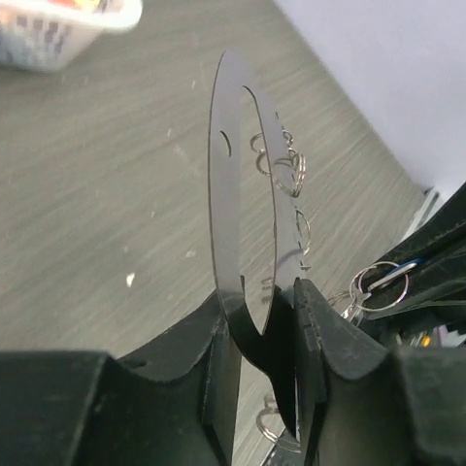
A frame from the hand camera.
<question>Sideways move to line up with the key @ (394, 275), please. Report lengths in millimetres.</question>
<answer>right 49 mm</answer>
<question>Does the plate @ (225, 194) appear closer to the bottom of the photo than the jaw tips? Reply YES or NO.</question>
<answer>NO</answer>
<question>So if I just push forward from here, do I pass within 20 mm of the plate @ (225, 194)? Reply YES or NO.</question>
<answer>NO</answer>
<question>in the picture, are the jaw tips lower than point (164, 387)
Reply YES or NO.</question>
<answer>NO</answer>
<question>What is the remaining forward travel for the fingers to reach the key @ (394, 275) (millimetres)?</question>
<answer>9 mm</answer>
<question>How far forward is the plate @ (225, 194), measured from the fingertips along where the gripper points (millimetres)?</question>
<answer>7 mm</answer>
